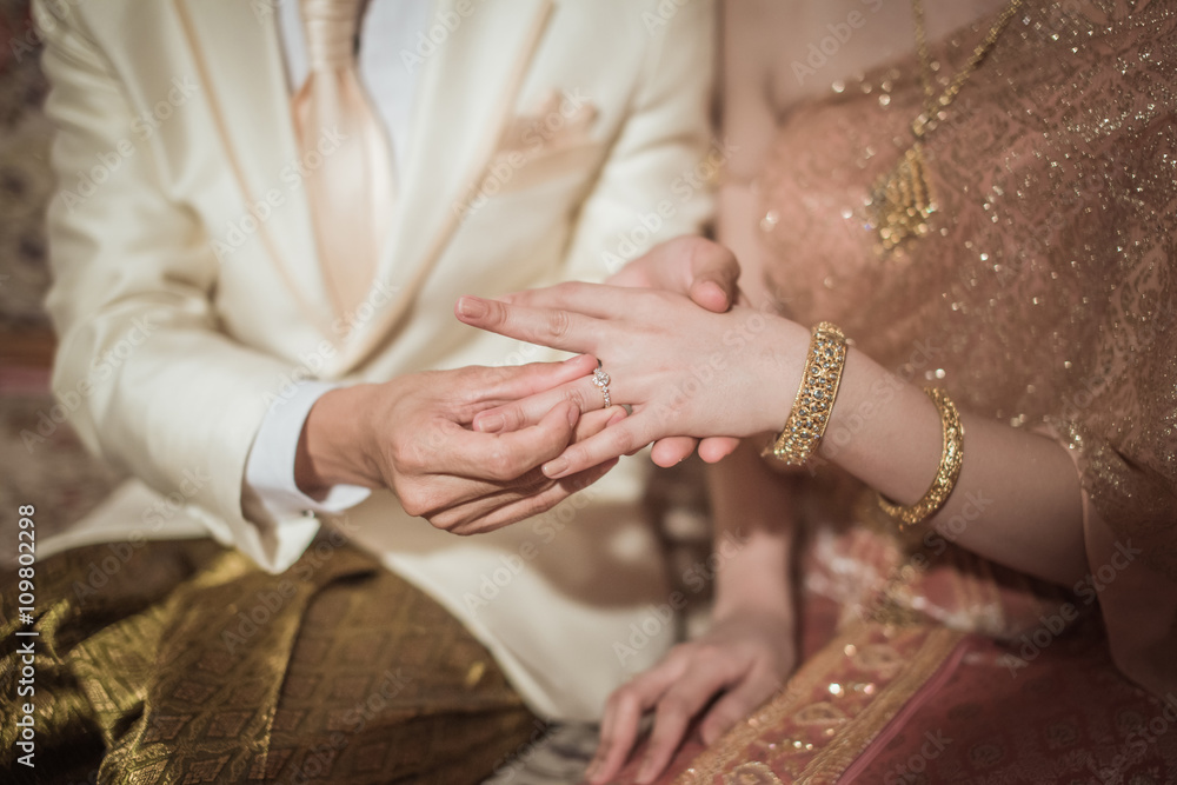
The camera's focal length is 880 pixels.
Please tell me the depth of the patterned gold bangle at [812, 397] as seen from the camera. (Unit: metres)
Around 0.391 m.
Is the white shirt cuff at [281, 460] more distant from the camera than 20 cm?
yes
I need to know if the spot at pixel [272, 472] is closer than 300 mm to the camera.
no
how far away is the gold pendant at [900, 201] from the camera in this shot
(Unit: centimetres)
It's 46.8 cm away.
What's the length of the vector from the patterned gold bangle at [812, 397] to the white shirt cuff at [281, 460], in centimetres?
That's roughly 26.5 cm.
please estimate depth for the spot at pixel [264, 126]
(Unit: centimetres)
The spot at pixel [264, 126] sits about 49.1 cm away.
